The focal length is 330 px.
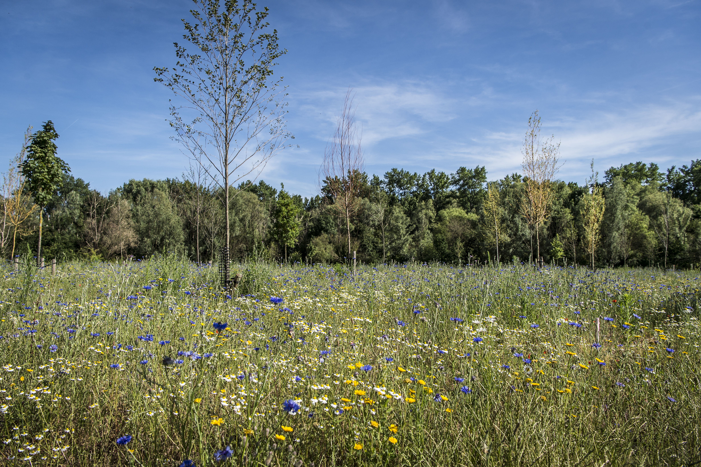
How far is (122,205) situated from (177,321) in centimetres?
3491

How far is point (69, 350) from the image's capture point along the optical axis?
2.51 m

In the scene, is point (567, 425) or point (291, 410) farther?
point (567, 425)

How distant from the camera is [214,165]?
22.3 ft

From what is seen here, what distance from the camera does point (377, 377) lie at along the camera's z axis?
2.25m

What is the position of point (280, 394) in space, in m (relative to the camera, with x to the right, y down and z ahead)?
(-0.44, 1.01, 2.09)

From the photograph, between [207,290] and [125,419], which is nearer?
[125,419]

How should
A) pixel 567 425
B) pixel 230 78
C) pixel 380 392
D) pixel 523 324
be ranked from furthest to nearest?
pixel 230 78
pixel 523 324
pixel 567 425
pixel 380 392

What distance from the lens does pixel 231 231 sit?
28.5 meters

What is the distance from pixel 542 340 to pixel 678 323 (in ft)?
7.42

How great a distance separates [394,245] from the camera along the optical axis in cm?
3006

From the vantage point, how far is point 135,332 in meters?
3.23

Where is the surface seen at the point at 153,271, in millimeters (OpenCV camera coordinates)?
(-3837, 737, 6457)

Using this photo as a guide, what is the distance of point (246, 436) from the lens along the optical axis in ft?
3.79

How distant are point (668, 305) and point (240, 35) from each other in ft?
29.9

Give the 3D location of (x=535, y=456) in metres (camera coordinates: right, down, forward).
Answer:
(0.90, 1.09, 1.62)

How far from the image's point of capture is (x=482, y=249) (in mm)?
29250

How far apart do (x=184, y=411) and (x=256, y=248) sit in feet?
19.8

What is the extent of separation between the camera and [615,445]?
5.98 ft

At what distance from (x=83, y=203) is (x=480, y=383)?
46682mm

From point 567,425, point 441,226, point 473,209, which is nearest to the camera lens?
point 567,425

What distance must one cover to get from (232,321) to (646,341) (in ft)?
14.5

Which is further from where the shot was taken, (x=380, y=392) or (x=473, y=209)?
(x=473, y=209)
